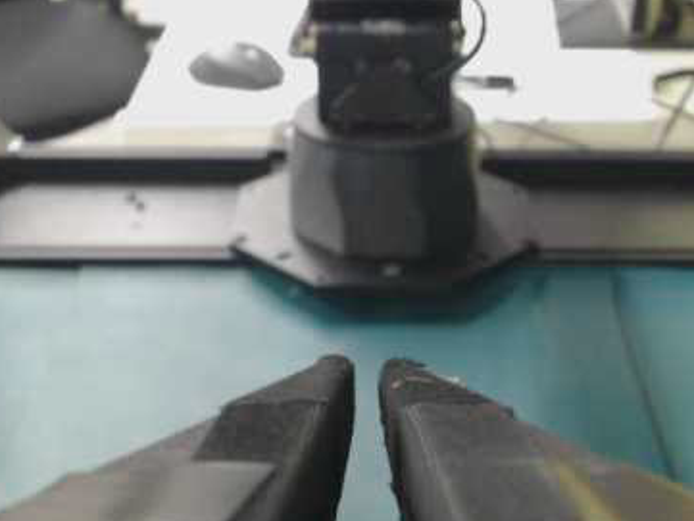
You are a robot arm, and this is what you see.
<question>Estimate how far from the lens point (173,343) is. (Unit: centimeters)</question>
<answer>68.3</answer>
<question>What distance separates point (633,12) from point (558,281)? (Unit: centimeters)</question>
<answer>61.0</answer>
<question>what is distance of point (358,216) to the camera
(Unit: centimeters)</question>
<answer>70.0</answer>
